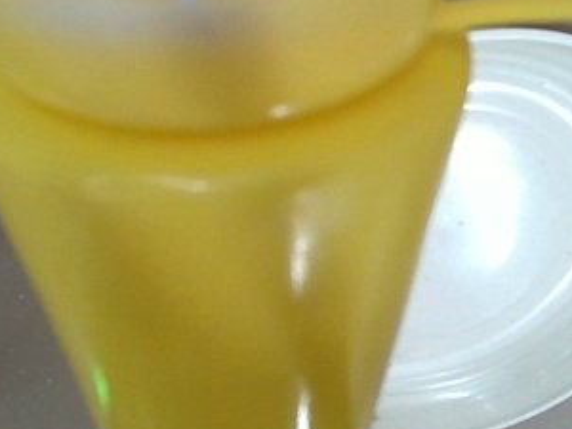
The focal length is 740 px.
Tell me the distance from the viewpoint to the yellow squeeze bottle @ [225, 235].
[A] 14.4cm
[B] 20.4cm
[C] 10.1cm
A

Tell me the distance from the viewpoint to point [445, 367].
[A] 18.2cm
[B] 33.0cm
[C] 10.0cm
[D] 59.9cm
B

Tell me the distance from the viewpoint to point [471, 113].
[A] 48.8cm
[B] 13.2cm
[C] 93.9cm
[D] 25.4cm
D

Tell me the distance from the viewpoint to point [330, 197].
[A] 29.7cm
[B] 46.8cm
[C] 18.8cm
C

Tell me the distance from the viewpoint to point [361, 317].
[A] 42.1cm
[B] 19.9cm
B

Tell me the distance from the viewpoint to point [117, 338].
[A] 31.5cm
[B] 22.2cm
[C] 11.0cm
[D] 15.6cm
C

